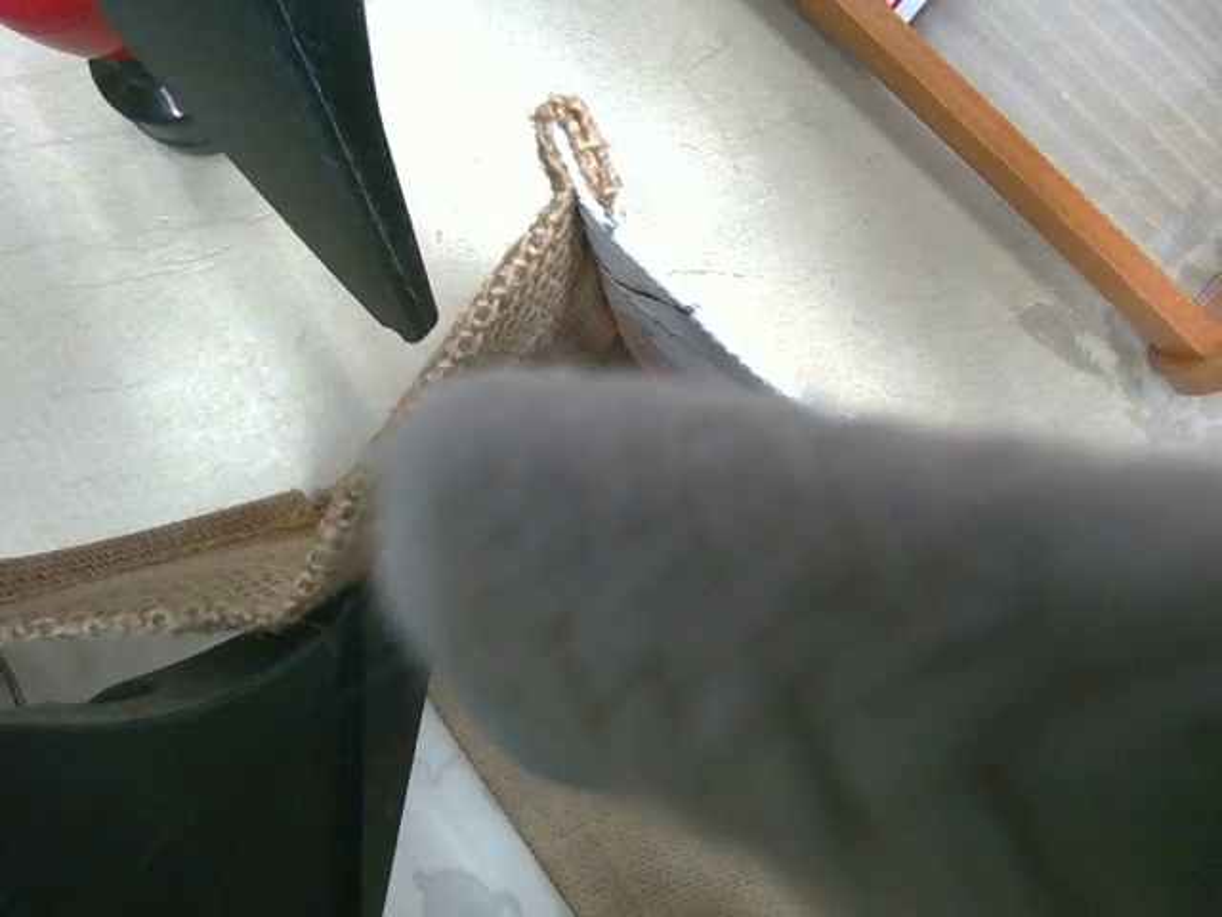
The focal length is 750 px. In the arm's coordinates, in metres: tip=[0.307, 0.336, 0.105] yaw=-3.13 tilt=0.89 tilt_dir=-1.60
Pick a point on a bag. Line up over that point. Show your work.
Bag: pixel (600, 851)
Going straight down, the gripper lands at: (617, 548)
Error right in the image ~ -0.003 m
Error up in the image ~ -0.108 m
Image right, in the arm's axes = (cos(yaw), sin(yaw)) = (cos(-3.13), sin(-3.13)) = (-1.000, -0.012)
Image up, in the arm's axes = (-sin(yaw), cos(yaw)) = (0.012, -1.000)
Move = error right * image right + error up * image up = -0.003 * (-1.000, -0.012) + (-0.108) * (0.012, -1.000) = (0.002, 0.108) m
Target = tip + move = (0.307, 0.336) + (0.002, 0.108) = (0.309, 0.444) m
Length of the move = sqrt(0.002**2 + 0.108**2) = 0.108 m
Lined up before the move (within 0.02 m)? 0.108 >= 0.02, so no
